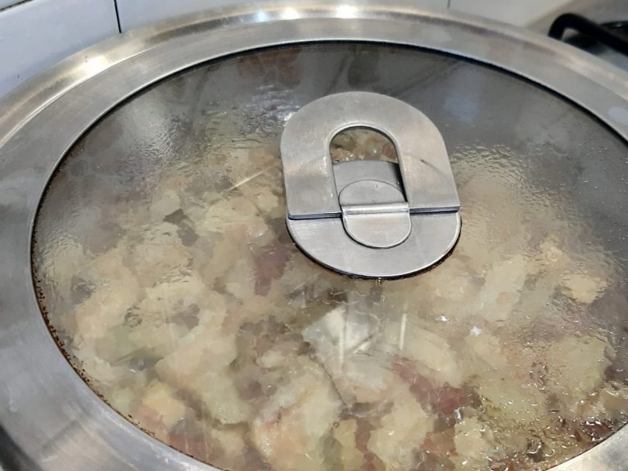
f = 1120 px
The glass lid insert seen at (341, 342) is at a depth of 35.2 cm.
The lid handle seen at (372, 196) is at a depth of 38.6 cm.
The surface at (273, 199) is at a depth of 38.8 cm.
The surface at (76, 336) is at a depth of 34.3 cm.
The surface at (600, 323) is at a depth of 36.8 cm.
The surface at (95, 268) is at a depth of 36.0 cm.
